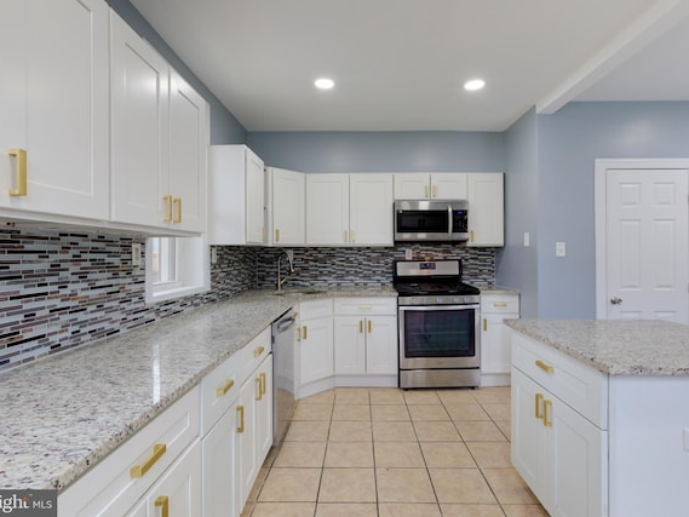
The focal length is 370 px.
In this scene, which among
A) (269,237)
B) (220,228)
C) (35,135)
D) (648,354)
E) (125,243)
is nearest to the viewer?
(35,135)

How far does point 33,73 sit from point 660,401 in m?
2.03

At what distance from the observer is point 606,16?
6.11 feet

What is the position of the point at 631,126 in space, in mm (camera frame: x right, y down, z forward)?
(2399, -1102, 2953)

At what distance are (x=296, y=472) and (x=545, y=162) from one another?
115 inches

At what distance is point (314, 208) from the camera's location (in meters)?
3.63

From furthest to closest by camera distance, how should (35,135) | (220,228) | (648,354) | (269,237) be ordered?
(269,237)
(220,228)
(648,354)
(35,135)

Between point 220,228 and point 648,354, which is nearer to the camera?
point 648,354

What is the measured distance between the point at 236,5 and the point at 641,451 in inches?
99.5

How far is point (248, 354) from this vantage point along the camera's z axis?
1753 millimetres

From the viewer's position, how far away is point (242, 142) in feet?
11.9

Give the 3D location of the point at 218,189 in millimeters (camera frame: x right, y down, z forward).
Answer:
(-904, -498, 2691)

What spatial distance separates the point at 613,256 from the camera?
2930 mm

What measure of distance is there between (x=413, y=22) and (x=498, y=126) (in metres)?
1.99

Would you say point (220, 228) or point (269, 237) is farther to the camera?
point (269, 237)

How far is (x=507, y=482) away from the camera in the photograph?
195 centimetres

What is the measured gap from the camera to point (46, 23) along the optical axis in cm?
95

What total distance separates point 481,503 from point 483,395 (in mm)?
1472

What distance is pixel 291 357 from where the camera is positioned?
103 inches

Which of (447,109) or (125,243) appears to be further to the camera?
(447,109)

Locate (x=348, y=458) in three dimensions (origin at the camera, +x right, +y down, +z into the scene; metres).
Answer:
(0.03, 1.21, 2.22)

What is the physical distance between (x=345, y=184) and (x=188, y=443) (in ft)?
9.34

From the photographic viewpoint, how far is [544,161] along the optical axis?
297 cm
